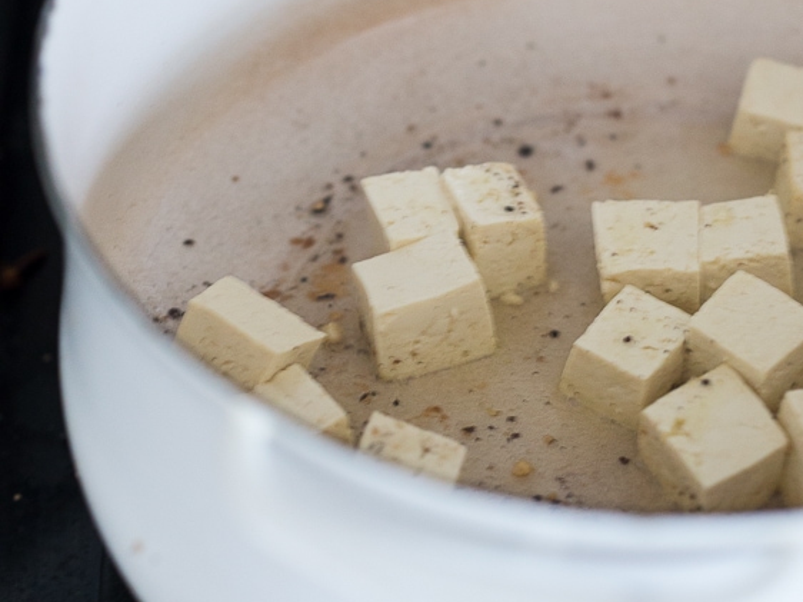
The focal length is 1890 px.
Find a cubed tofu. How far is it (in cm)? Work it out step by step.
Pixel: (713, 443)
Endpoints: (649, 405), (777, 485)
Size in the image = sqrt((777 - 649)**2 + (485 - 405)**2) = 151 px
Real size ~ 2.4 cm
Distance from the camera = focal length * real size / size in the image = 1890 * 2.4 / 151 = 30.0 cm
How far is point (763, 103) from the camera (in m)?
0.366
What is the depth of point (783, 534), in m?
0.212
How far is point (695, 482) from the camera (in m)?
0.295
